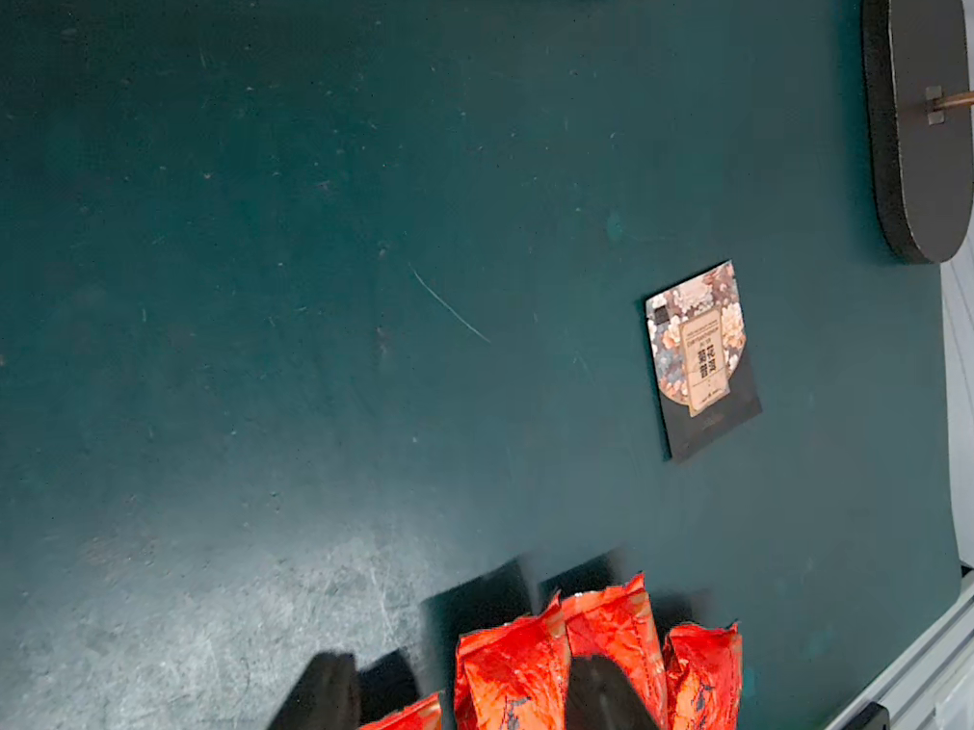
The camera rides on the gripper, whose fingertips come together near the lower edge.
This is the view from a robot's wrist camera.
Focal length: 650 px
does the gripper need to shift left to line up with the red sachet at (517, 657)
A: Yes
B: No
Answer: B
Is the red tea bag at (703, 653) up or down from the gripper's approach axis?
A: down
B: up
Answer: A
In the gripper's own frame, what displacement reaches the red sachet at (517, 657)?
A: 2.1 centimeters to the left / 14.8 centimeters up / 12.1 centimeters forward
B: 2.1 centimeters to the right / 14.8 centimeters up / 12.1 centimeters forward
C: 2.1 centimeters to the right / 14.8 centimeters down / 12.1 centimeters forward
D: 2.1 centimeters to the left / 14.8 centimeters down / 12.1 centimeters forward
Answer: C
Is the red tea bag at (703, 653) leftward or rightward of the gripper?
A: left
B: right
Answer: B
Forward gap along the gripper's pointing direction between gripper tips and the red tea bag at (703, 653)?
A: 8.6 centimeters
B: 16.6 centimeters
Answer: B
